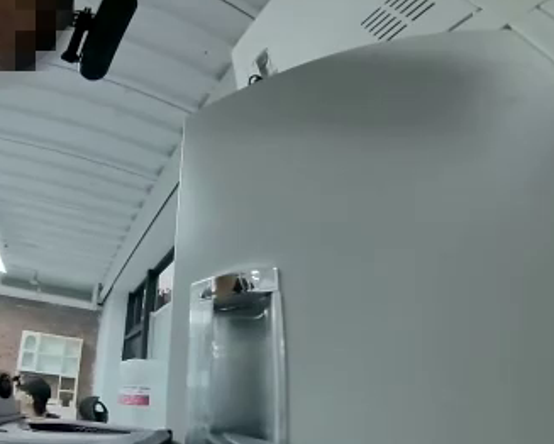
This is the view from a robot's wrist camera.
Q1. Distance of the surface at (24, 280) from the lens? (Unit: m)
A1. about 2.69 metres

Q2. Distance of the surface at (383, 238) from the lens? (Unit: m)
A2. about 0.11 metres

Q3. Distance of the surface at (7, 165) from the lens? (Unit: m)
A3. about 1.52 metres

